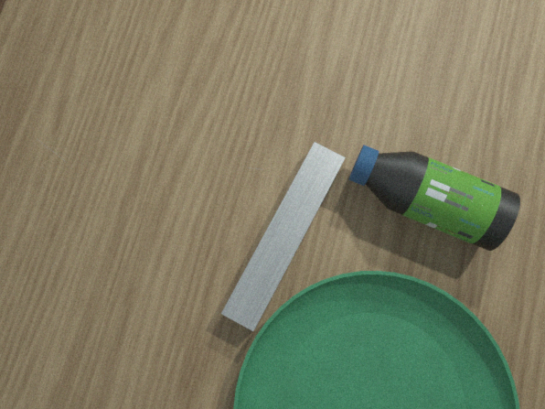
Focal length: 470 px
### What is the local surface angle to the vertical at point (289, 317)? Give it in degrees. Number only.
57

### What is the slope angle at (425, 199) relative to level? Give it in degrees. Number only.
33

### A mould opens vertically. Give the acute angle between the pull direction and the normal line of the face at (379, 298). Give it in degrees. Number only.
21

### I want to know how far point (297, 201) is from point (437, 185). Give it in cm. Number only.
10.6

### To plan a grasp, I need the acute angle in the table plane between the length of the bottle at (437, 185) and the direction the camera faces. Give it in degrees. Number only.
64

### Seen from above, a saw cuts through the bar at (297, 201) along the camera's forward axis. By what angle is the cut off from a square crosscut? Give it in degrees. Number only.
62

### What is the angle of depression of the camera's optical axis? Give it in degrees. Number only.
78

